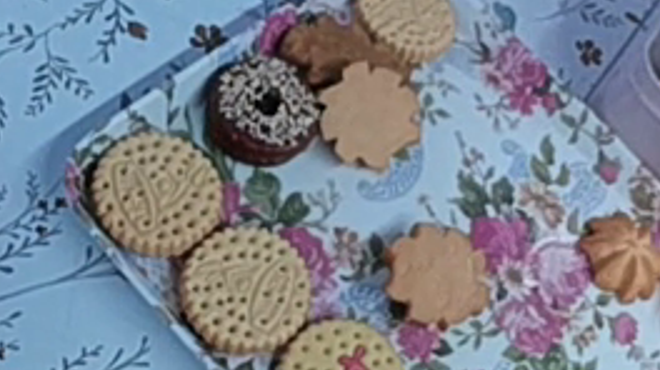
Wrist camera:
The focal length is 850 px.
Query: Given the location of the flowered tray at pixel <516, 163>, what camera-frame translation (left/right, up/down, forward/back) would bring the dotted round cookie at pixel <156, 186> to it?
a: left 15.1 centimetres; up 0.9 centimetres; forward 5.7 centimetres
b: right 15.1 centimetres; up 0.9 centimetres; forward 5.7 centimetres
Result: b: right 15.1 centimetres; up 0.9 centimetres; forward 5.7 centimetres
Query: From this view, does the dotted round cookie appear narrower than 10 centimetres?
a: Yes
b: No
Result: a: Yes
